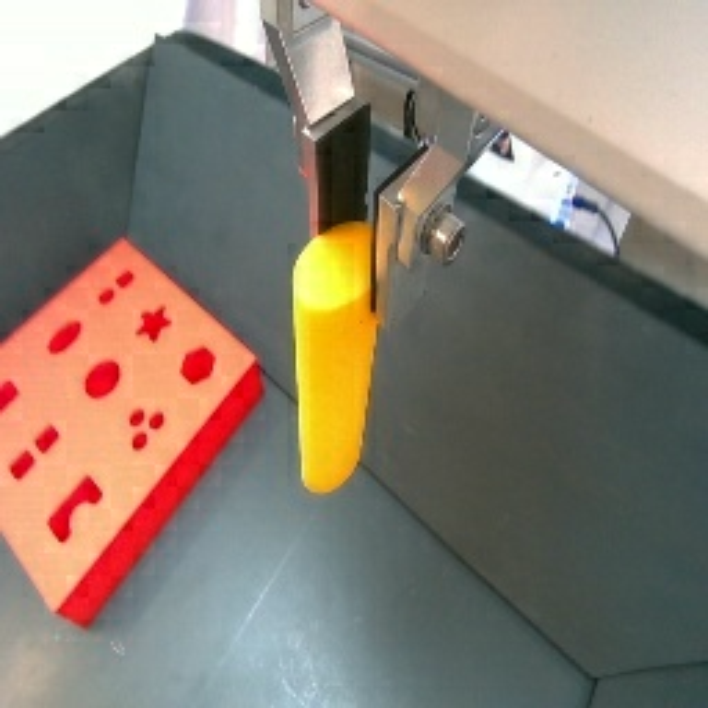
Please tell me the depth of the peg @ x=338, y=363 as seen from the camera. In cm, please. roughly 15.7 cm
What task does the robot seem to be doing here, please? It seems to be holding a yellow peg-like piece, perhaps to insert it into a matching hole in the red board.
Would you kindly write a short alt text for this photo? A metal gripper holds a rounded yellow piece inside a grey bin, beside a red block with variously shaped holes.
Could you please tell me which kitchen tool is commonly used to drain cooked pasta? A colander
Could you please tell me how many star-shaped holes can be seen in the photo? Just one
